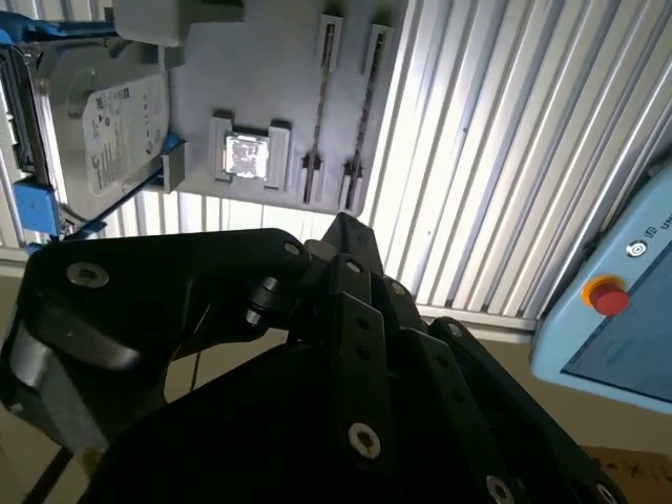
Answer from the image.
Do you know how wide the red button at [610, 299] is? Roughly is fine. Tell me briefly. Maybe 29mm.
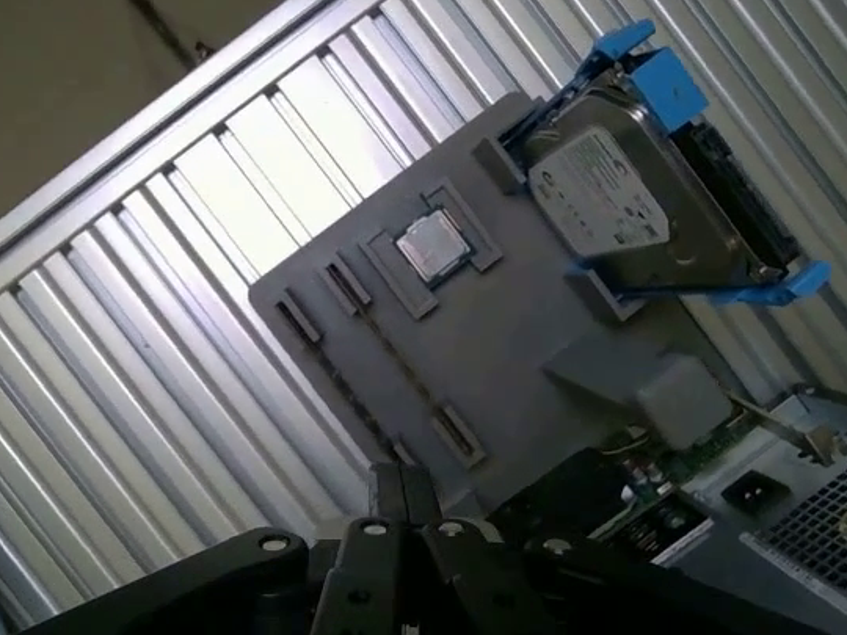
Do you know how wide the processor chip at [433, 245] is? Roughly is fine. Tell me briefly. Maybe 34mm.
